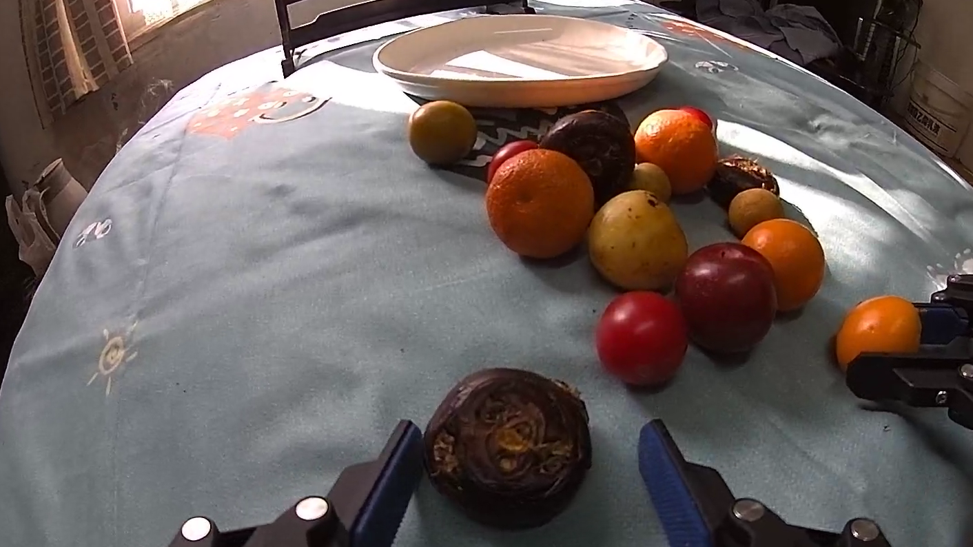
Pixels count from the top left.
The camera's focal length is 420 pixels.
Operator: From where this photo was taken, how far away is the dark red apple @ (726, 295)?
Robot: Estimated at 12.5 cm.
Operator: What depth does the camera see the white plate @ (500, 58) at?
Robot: Estimated at 35.2 cm.
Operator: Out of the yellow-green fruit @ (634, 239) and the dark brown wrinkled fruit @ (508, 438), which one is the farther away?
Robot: The yellow-green fruit, I'd say.
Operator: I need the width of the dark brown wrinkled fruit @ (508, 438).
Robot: Best guess: 4.2 cm.
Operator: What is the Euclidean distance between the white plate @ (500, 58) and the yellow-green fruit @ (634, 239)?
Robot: Approximately 30.8 cm.
